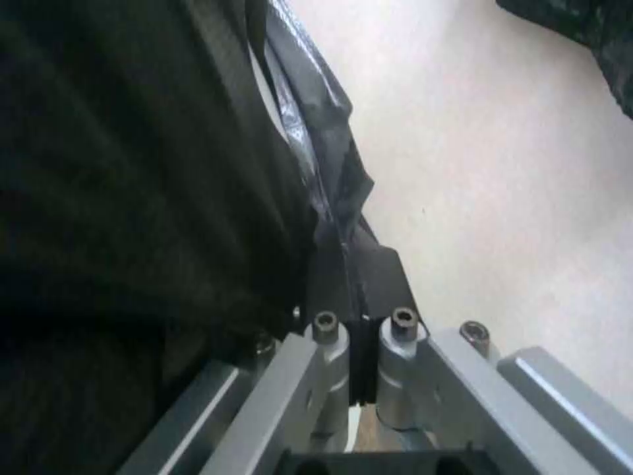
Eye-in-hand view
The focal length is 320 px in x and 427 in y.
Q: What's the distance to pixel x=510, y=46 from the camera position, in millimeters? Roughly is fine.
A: 358 millimeters.
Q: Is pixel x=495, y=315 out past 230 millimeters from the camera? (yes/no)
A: Yes.
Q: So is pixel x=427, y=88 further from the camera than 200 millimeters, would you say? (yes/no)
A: Yes.
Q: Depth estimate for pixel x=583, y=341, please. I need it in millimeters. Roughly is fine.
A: 351 millimeters.
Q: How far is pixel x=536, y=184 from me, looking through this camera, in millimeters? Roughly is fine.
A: 362 millimeters.
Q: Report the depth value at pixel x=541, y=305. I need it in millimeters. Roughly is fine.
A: 382 millimeters.
